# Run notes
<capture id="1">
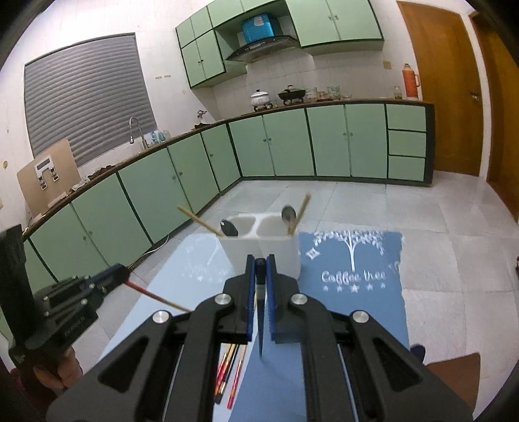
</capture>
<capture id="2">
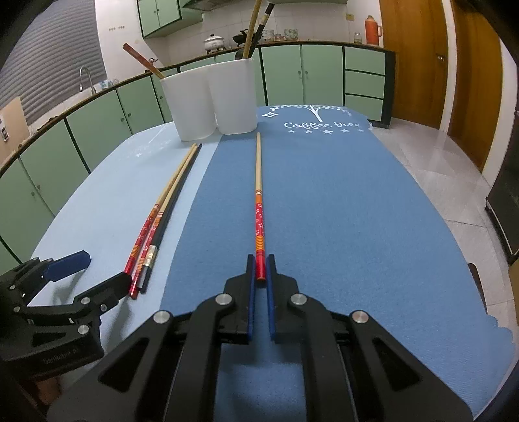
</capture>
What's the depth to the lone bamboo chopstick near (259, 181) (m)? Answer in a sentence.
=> The depth is 0.2 metres.
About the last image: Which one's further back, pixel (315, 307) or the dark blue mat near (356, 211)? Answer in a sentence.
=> The dark blue mat near (356, 211) is deeper.
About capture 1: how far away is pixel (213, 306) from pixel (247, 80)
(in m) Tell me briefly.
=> Somewhere around 2.8 metres.
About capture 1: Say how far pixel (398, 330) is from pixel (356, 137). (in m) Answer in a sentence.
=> That's roughly 1.7 metres.
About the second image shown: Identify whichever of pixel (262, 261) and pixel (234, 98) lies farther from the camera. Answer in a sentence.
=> Pixel (234, 98) is farther.
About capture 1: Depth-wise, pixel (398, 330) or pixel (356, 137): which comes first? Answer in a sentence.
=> Pixel (398, 330) is closer.
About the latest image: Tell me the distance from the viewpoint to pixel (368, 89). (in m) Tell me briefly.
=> 1.3 metres or so.
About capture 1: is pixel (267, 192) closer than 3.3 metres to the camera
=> yep
